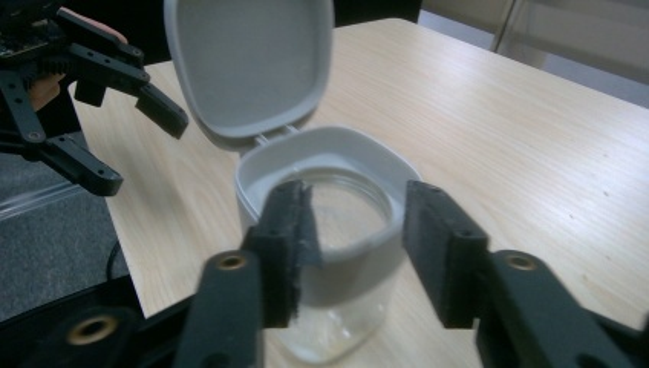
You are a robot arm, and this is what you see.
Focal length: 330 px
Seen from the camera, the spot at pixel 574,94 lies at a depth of 0.44 m.
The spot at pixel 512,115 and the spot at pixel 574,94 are 0.13 m apart.
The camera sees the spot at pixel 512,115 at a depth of 0.39 m.
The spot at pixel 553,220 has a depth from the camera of 0.27 m.
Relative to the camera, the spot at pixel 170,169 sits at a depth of 0.30 m.
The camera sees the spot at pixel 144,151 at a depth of 0.32 m.
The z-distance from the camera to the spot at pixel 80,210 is 1.05 m.
